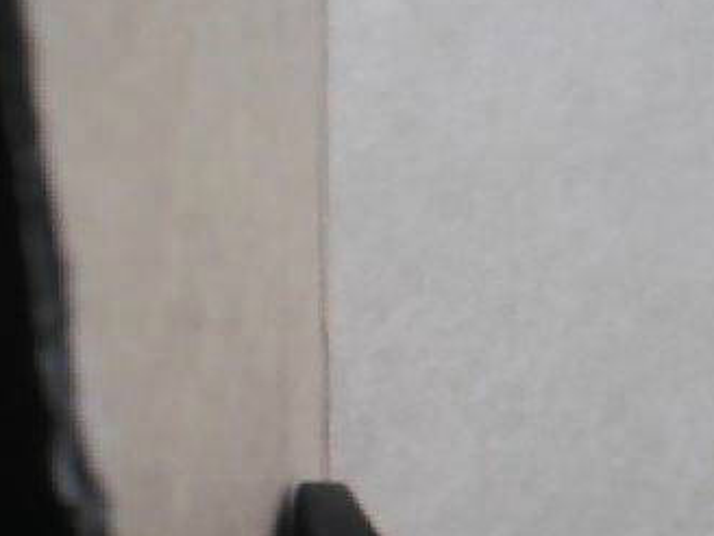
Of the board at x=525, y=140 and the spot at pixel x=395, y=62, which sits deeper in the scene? The board at x=525, y=140 sits farther back.
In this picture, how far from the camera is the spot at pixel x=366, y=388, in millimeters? Close to 162 mm.
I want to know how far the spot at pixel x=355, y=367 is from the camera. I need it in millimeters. Its depth is about 158 mm.
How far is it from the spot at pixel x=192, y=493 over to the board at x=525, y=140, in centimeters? Somewhere around 10.0 cm.
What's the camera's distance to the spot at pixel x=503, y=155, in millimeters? About 174 mm.
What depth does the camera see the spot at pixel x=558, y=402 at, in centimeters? Approximately 20.3 cm.
